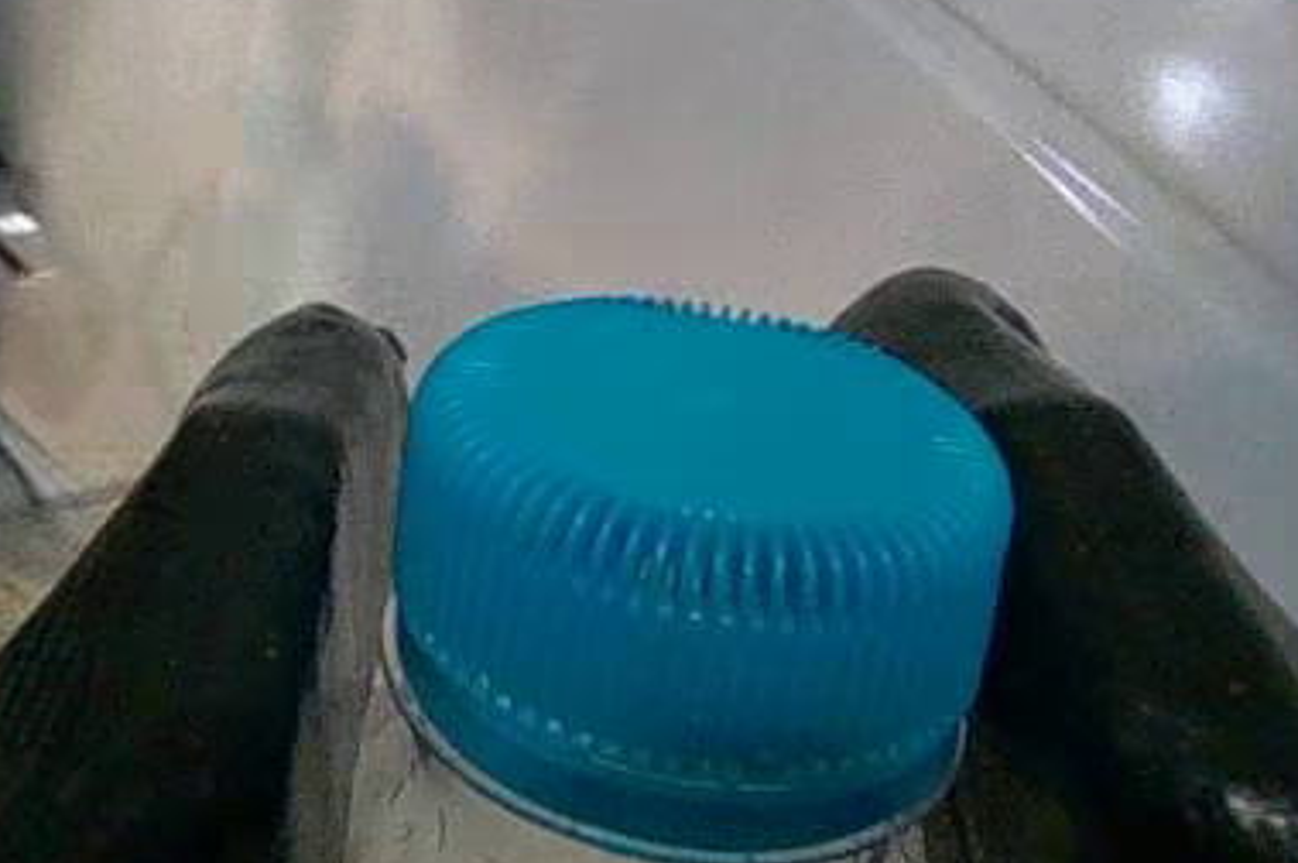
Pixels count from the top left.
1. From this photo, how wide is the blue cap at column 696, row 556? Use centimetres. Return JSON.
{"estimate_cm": 2.9}
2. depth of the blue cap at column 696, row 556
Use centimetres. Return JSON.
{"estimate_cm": 6.1}
